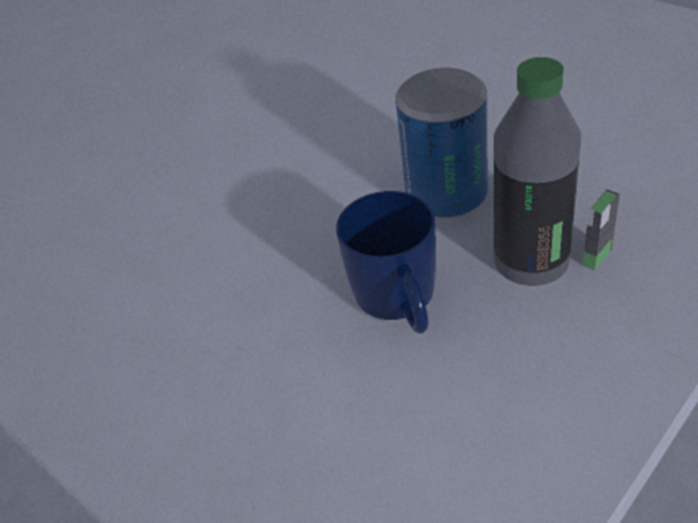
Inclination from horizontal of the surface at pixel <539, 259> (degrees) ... 90
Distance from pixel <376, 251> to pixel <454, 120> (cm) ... 12.3
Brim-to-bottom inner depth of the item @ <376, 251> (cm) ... 7.2
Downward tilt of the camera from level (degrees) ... 45
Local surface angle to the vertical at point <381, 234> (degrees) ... 4
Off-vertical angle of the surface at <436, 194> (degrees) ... 0
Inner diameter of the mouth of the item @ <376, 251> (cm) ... 7.0
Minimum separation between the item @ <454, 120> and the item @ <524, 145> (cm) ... 4.3
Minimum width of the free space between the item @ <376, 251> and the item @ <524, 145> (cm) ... 4.8
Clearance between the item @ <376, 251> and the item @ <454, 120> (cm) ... 5.0
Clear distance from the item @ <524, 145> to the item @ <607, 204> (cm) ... 1.0
